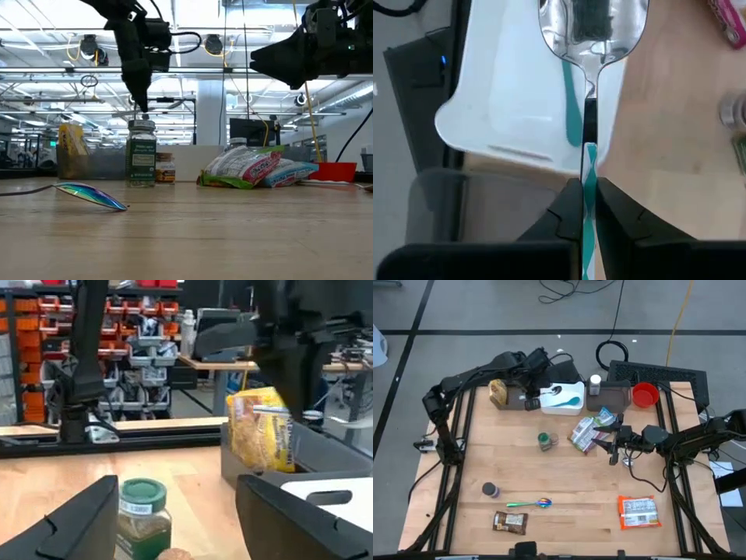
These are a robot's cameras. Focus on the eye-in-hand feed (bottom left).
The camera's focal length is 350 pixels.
[request] On the wrist camera, does the arm need to shift up or down to be pointed dead at the jar at pixel 141,529?
[reply] Down.
[request] Along the approach direction, how far must the gripper still advance to reach the jar at pixel 141,529 in m?
[reply] 0.155 m.
[request] Sideways distance, fingertips to the jar at pixel 141,529 in m?
[reply] Left 0.012 m.
